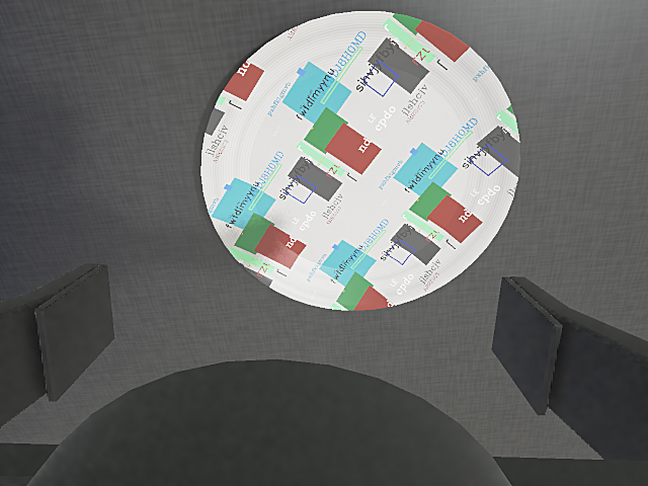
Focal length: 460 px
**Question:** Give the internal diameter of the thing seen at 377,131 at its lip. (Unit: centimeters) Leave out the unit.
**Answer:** 16

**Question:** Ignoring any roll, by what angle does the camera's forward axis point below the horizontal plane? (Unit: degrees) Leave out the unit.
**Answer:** 60

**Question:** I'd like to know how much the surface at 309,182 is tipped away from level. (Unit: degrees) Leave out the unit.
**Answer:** 0

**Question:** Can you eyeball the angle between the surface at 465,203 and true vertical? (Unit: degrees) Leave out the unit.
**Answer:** 69

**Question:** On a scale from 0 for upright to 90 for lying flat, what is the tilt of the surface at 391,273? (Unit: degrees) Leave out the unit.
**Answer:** 67

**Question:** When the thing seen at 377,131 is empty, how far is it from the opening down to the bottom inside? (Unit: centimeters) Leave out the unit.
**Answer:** 1

